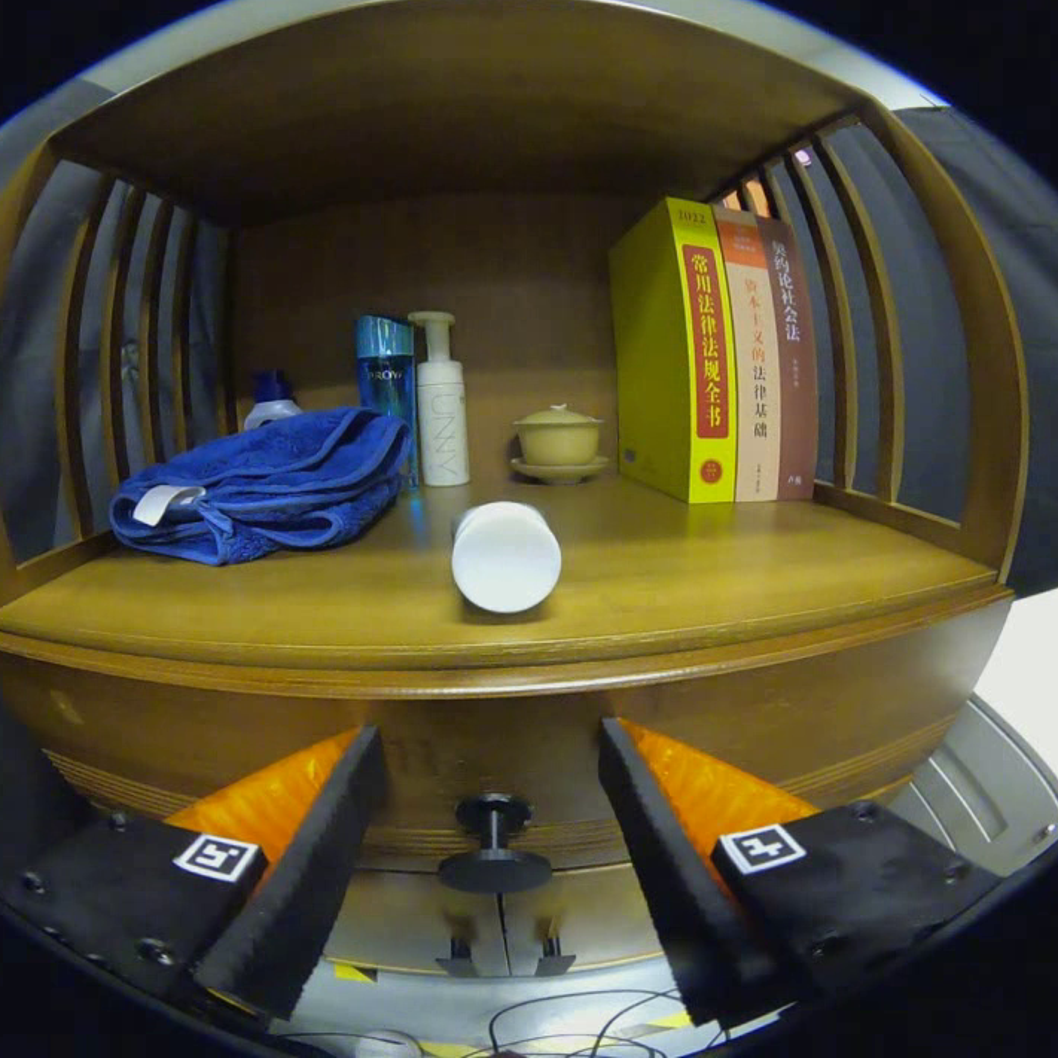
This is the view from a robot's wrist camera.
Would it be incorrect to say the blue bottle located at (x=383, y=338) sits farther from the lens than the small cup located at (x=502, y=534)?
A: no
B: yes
A
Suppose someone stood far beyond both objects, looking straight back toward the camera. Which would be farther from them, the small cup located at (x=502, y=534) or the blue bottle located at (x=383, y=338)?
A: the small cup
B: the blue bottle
A
